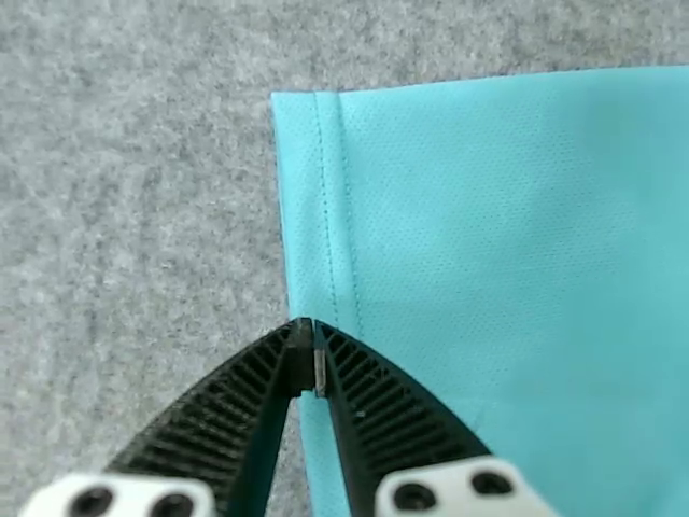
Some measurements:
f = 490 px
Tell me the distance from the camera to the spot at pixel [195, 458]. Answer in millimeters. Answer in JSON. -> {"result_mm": 81}
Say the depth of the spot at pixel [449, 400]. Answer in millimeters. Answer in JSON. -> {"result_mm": 139}
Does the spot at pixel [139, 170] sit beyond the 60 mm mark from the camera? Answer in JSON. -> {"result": true}
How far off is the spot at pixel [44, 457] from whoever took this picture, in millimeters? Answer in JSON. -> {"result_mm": 144}
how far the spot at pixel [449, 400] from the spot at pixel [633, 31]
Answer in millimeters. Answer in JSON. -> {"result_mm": 127}
